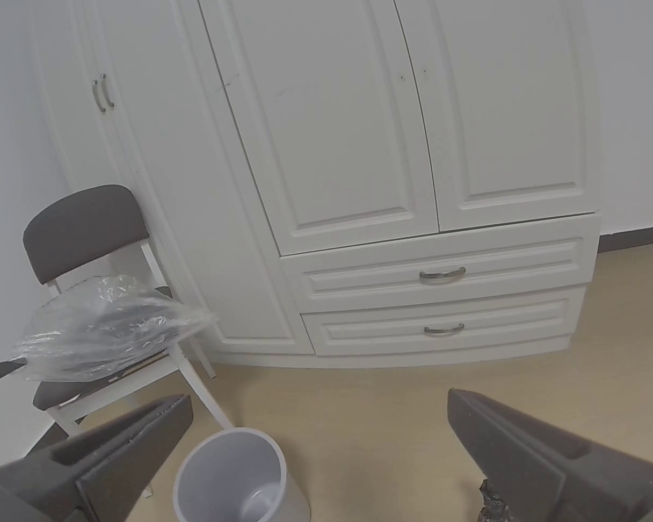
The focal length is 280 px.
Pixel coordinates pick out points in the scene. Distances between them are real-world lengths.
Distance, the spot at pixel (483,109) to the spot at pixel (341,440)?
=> Approx. 33.2 inches.
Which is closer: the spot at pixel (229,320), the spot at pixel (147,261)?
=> The spot at pixel (147,261).
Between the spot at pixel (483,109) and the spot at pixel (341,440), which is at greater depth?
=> The spot at pixel (341,440).
